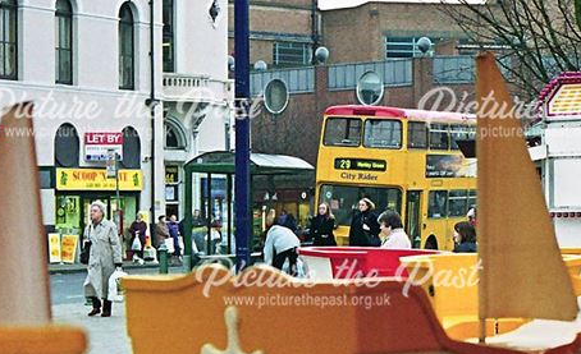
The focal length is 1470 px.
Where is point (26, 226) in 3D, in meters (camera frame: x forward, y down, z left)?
(4.86, 0.16, 0.87)

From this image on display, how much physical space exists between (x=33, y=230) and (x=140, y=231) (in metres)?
35.5

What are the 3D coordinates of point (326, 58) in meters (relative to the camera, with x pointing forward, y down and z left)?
(67.56, -5.48, -1.68)

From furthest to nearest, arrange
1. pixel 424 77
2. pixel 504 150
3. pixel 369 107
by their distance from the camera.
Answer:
pixel 424 77
pixel 369 107
pixel 504 150

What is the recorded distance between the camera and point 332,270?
37.4 ft

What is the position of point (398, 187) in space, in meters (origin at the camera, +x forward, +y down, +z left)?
(36.82, 0.26, -2.71)

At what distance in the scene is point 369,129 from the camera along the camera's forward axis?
121 feet

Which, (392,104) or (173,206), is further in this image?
(392,104)

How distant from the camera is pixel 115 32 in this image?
142 feet

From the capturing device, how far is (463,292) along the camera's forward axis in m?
10.8

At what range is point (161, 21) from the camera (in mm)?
46625

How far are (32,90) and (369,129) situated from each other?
1009 centimetres

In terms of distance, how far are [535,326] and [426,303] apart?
2109 millimetres

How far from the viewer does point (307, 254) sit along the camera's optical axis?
38.0 ft

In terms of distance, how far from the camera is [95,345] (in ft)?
56.8

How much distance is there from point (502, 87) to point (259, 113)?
51.5 meters

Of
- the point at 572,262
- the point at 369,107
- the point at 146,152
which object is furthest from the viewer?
the point at 146,152

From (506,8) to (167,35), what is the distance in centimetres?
1988

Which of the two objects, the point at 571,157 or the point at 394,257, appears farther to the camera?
the point at 571,157

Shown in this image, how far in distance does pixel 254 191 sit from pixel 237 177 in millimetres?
33259

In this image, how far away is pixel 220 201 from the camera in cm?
5010

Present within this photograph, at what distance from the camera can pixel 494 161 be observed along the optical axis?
6.84m
